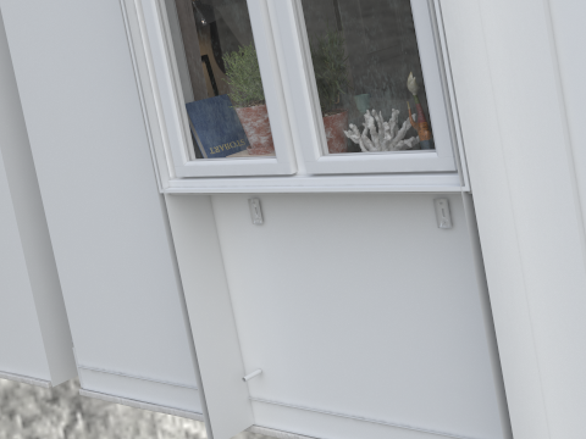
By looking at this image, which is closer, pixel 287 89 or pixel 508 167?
pixel 508 167

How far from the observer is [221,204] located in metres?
3.27

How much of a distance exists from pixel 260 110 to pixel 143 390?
1359mm

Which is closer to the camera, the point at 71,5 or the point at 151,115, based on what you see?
the point at 151,115

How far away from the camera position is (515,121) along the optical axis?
247cm

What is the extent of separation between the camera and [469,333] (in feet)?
9.08

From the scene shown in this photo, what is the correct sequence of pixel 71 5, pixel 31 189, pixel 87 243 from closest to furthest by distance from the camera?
pixel 71 5
pixel 87 243
pixel 31 189

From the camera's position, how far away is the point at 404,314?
2897mm

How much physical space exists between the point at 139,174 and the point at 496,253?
1410 millimetres

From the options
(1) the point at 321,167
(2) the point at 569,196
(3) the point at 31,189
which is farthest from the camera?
(3) the point at 31,189

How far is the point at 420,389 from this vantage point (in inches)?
116

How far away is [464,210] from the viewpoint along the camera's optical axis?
2668mm

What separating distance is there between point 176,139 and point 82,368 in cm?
129

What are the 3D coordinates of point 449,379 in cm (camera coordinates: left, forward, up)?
(-41, 286, -41)

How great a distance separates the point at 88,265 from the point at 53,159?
15.6 inches

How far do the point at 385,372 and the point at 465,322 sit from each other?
341 millimetres

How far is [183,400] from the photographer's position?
12.1ft

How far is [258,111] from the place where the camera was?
289cm

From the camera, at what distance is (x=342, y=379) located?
3128 millimetres

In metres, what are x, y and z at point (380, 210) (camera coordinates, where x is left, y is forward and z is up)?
(-0.23, 2.85, 0.02)

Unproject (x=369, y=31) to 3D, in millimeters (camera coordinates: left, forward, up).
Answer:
(-182, 2561, 450)

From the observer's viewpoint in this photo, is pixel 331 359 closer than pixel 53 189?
Yes

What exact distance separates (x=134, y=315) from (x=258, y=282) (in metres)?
0.66
